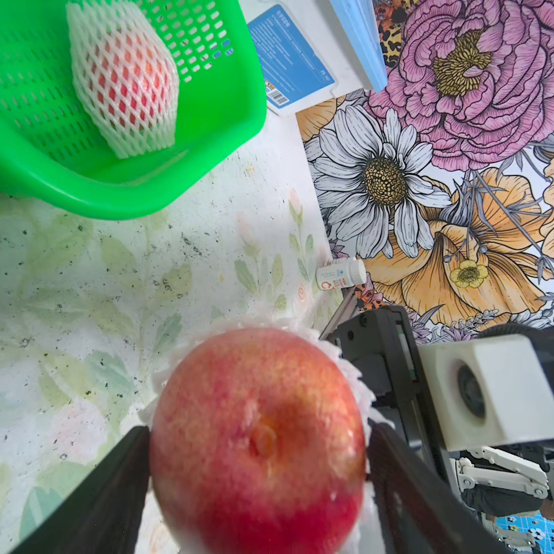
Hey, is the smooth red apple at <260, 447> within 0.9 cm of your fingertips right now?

no

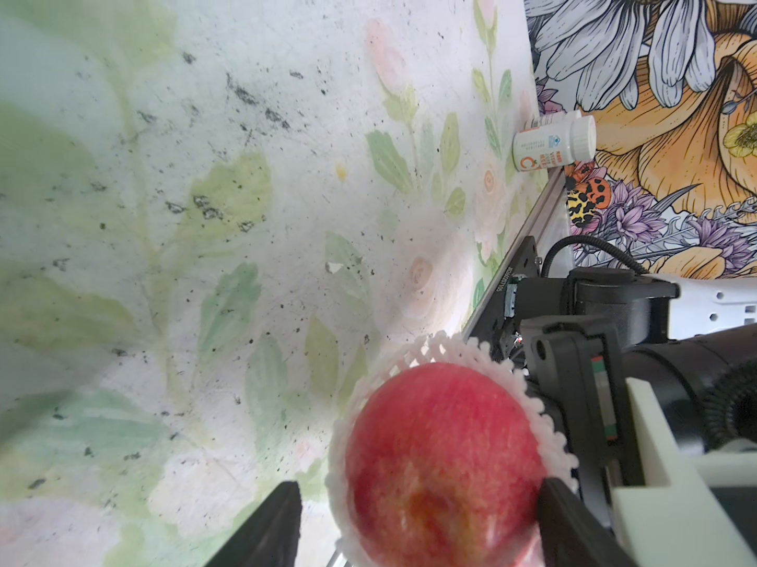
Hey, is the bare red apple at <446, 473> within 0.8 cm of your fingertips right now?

no

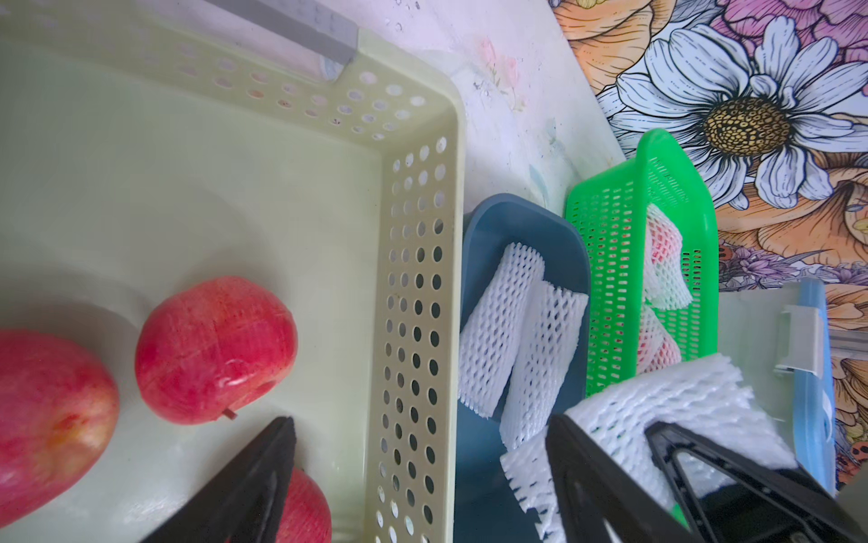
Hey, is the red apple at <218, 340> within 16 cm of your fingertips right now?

yes

